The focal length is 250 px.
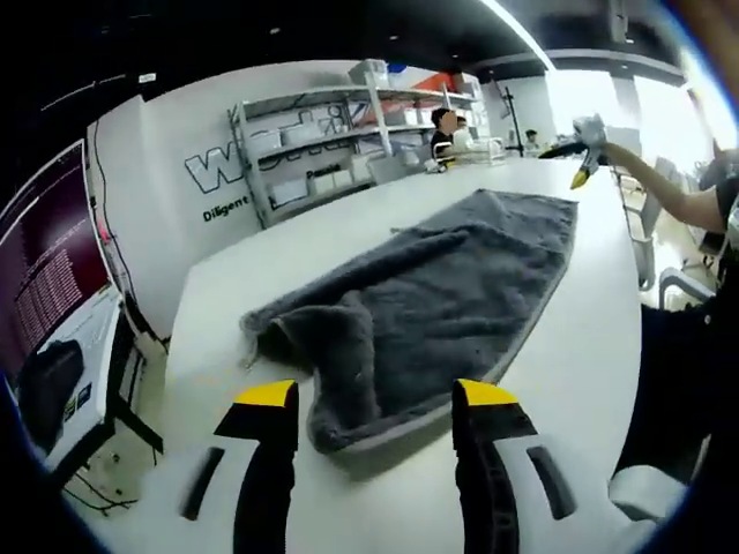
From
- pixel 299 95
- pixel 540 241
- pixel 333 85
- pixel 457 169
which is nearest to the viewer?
pixel 540 241

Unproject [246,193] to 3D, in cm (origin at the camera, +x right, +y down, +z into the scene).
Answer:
(-138.4, -91.0, 229.7)

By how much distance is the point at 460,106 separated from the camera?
12.449 ft

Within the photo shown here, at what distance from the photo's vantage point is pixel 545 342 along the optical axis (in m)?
0.17

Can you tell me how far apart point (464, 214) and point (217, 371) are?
0.53 meters

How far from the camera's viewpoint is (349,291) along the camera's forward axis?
0.31 m

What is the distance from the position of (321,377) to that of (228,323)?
0.790 feet

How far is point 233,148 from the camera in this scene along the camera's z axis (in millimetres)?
2070

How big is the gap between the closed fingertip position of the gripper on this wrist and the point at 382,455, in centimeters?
6.7

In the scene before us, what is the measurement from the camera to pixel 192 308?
0.43 metres

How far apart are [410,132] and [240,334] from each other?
4.10 meters

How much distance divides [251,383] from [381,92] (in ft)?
11.04

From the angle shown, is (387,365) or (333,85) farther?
(333,85)

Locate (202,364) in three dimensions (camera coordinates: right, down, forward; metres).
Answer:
(-0.230, 0.117, 0.255)

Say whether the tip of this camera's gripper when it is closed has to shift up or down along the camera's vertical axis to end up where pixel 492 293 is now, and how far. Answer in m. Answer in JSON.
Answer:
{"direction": "up", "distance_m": 0.033}

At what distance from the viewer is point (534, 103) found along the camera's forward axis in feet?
12.10

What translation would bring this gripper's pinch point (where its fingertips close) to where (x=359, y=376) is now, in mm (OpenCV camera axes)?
(-8, 25, 51)

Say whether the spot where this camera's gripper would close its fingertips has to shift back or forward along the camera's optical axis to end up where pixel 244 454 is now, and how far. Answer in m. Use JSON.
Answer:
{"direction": "back", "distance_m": 0.066}

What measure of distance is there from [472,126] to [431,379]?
494.6cm

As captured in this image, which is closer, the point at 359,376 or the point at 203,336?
the point at 359,376

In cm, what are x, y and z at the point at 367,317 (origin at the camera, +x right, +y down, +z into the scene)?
(-0.5, 3.7, 21.8)

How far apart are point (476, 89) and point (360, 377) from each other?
18.601ft

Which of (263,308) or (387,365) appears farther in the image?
(263,308)

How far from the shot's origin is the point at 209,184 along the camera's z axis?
2.01 m

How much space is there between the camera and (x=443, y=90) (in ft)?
9.38

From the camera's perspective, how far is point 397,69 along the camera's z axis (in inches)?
121.72

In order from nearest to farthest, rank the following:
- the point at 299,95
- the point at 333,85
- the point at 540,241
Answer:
the point at 540,241, the point at 299,95, the point at 333,85
